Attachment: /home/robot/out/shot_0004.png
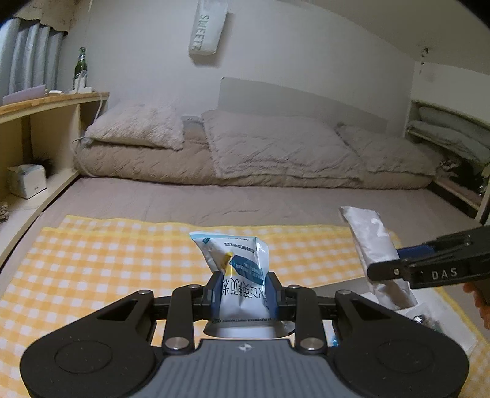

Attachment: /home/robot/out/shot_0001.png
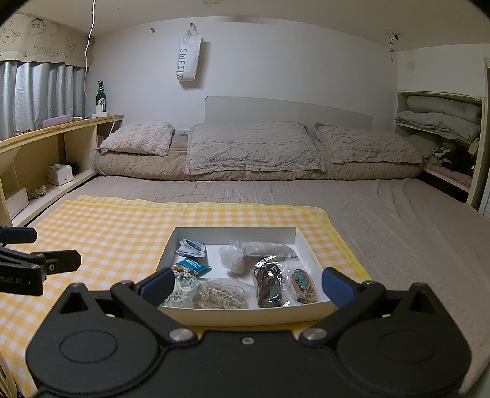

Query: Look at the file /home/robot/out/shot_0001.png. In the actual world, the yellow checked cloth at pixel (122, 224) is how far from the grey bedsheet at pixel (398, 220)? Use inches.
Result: approximately 38.1 inches
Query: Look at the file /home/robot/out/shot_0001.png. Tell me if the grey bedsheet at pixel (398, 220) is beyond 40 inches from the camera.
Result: no
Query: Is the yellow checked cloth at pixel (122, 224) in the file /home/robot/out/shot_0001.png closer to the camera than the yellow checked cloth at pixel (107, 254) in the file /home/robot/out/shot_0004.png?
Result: no
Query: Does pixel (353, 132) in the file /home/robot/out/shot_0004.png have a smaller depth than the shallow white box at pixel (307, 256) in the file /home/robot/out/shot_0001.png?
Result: no
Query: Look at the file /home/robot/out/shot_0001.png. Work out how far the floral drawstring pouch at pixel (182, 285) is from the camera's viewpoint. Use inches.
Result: approximately 15.0 inches
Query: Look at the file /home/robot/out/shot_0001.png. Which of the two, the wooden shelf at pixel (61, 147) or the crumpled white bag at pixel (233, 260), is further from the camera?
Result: the wooden shelf
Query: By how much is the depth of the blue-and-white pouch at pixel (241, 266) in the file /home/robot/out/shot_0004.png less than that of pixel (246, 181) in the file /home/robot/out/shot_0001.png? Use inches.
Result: 36.8 inches
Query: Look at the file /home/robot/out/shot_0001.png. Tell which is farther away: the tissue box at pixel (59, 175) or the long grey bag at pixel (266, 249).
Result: the tissue box
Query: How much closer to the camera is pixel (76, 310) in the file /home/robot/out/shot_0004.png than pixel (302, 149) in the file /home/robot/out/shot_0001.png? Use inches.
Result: 33.9 inches
